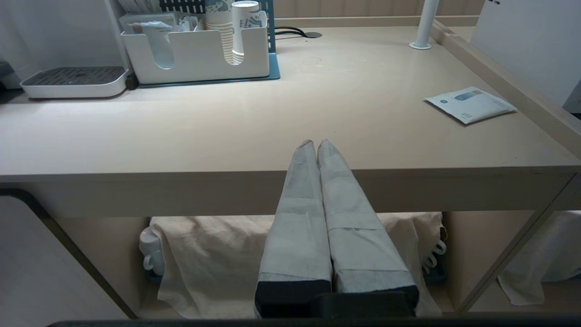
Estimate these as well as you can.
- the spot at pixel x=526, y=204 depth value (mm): 468
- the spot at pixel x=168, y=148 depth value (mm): 454
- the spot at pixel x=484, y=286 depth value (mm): 661
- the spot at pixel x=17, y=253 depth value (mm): 523
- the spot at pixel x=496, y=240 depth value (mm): 585
